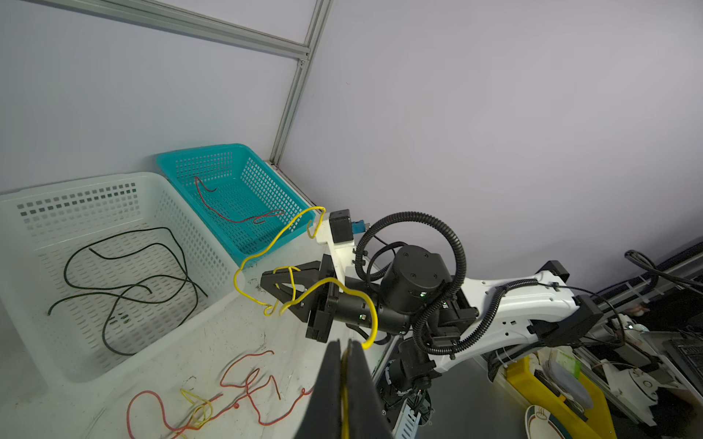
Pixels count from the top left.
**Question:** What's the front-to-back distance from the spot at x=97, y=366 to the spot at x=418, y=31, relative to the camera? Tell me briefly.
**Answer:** Depth difference is 22.9 cm.

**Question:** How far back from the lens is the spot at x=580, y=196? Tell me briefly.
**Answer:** It's 55.6 cm away.

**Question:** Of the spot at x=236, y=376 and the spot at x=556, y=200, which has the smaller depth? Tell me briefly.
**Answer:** The spot at x=236, y=376 is nearer the lens.

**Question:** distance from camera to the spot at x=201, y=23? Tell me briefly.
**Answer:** About 50.6 cm from the camera.

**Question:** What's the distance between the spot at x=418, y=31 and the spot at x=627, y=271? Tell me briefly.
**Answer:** I get 71.5 cm.

